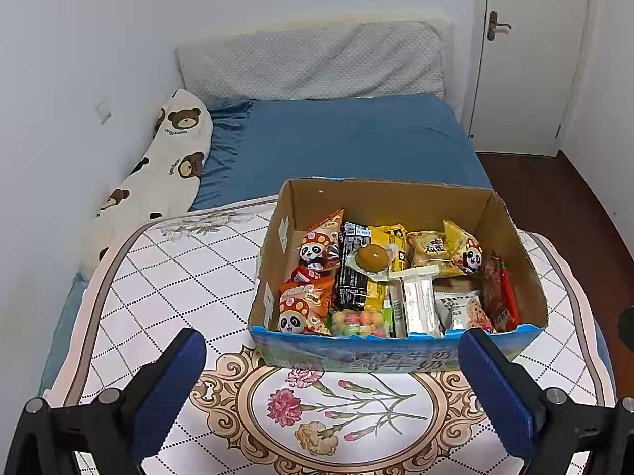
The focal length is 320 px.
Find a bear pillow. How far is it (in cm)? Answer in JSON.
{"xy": [164, 182], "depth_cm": 127.3}
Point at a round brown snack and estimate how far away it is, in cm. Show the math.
Position in the image: (372, 255)
Edges: (358, 262), (387, 254)
Apparent size = sqrt((387 - 358)^2 + (262 - 254)^2) = 30 px
Physical size: about 3.9 cm
Distance from the camera = focal length * physical size / apparent size = 320 * 3.9 / 30 = 41.6 cm
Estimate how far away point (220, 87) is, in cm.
165.4
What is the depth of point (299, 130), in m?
1.50
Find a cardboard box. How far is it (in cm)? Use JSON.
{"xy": [304, 201], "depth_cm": 46.1}
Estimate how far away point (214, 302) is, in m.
0.41
